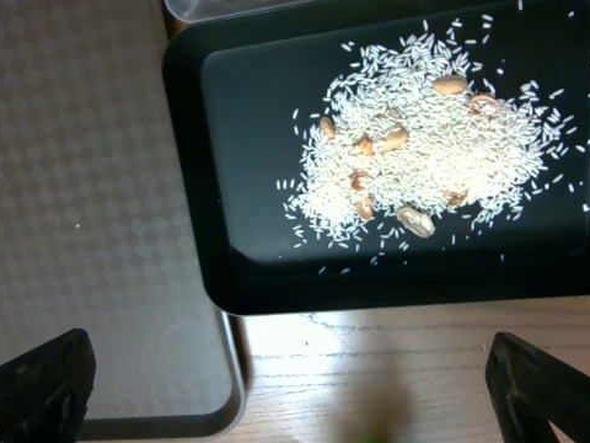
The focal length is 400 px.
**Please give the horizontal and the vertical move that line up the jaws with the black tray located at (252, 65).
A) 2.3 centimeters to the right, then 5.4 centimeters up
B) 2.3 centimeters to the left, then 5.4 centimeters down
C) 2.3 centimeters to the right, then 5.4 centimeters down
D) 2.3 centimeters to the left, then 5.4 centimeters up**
D

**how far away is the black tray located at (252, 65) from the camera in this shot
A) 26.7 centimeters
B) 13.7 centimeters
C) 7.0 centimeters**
A

